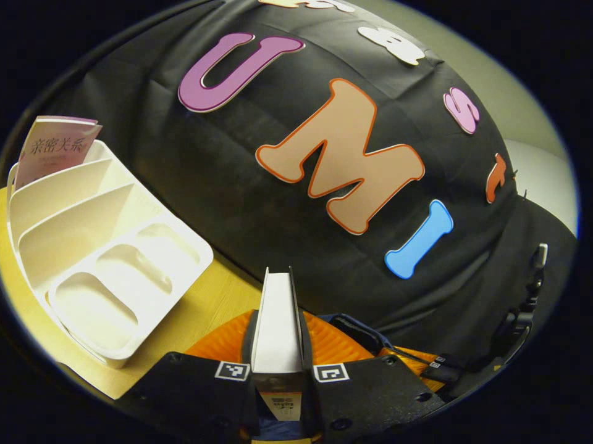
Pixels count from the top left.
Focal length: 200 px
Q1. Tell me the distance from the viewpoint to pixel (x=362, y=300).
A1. approximately 61.2 cm

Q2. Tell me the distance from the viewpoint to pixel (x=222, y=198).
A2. approximately 44.0 cm

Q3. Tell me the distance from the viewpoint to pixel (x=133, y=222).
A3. approximately 23.0 cm

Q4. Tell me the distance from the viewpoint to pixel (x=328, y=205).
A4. approximately 45.4 cm

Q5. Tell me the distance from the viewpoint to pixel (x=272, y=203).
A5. approximately 44.6 cm

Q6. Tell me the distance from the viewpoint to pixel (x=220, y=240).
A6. approximately 49.2 cm

